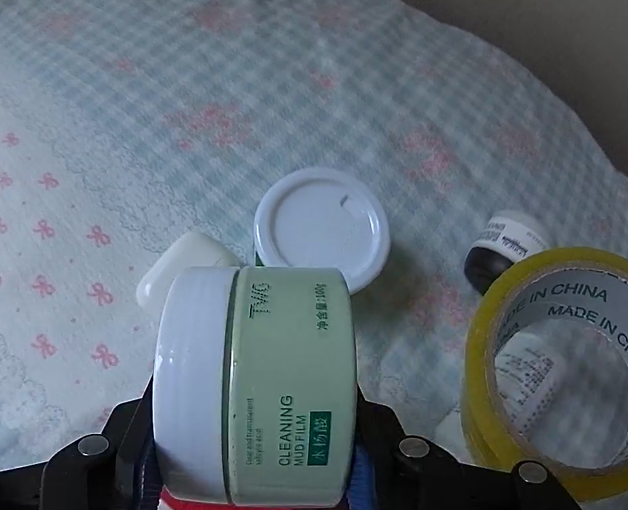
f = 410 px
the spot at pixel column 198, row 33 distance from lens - 302 millimeters.
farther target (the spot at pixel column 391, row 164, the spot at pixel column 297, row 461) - The spot at pixel column 391, row 164.
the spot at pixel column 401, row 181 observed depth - 278 millimeters.
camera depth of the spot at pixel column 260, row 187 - 260 millimeters.
